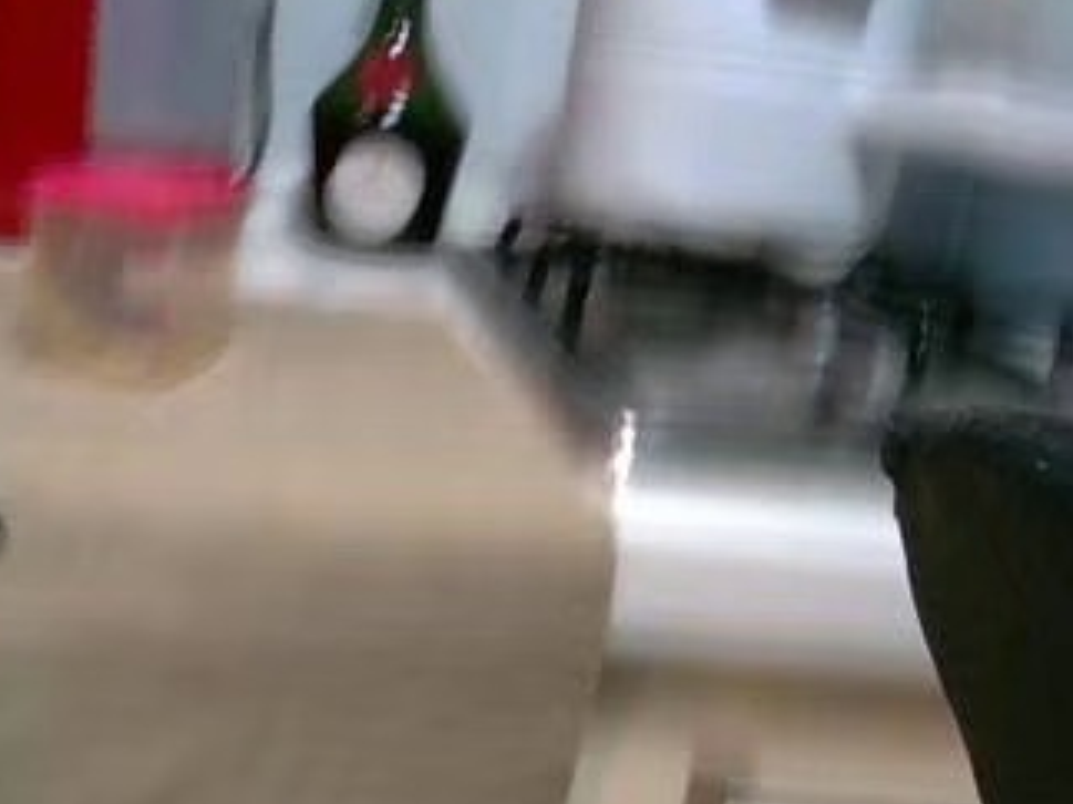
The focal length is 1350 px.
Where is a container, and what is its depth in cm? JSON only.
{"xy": [131, 260], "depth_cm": 46.4}
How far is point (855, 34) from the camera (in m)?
0.67
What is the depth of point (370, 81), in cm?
80.3
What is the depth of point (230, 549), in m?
0.36
